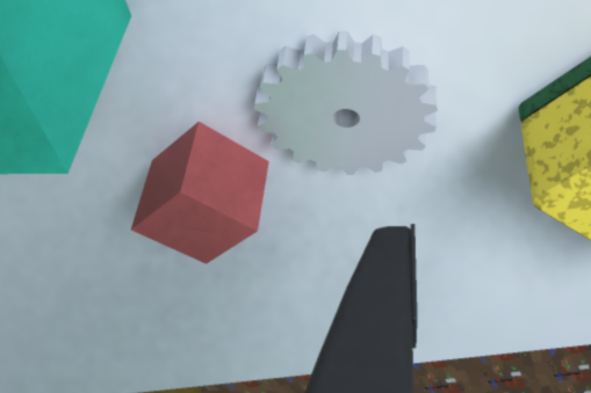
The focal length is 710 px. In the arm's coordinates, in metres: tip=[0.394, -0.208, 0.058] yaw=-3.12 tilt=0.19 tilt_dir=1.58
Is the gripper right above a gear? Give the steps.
Gear: at (353, 82)
Going straight down, the gripper lands at: (491, 2)
Offset right in the image ≈ -0.036 m
Offset up in the image ≈ -0.021 m
Image right, in the arm's axes = (cos(yaw), sin(yaw)) = (cos(-3.12), sin(-3.12)) = (-1.000, -0.022)
Image up, in the arm's axes = (-sin(yaw), cos(yaw)) = (0.022, -1.000)
Move = offset right × image right + offset up × image up = -0.036 × (-1.000, -0.022) + (-0.021) × (0.022, -1.000) = (0.036, 0.022) m
Goal = tip + move = (0.394, -0.208) + (0.036, 0.022) = (0.430, -0.186) m
Distance to move = √(0.036² + 0.022²) = 0.042 m
Lined up (within 0.02 m)? 0.042 ≥ 0.02, so no
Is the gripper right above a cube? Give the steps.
Cube: at (202, 195)
Going straight down, the gripper lands at: (491, 2)
Offset right in the image ≈ -0.080 m
Offset up in the image ≈ -0.051 m
Image right, in the arm's axes = (cos(yaw), sin(yaw)) = (cos(-3.12), sin(-3.12)) = (-1.000, -0.022)
Image up, in the arm's axes = (-sin(yaw), cos(yaw)) = (0.022, -1.000)
Move = offset right × image right + offset up × image up = -0.080 × (-1.000, -0.022) + (-0.051) × (0.022, -1.000) = (0.079, 0.053) m
Goal = tip + move = (0.394, -0.208) + (0.079, 0.053) = (0.473, -0.155) m
Distance to move = √(0.079² + 0.053²) = 0.095 m
Lined up (within 0.02 m)? 0.095 ≥ 0.02, so no
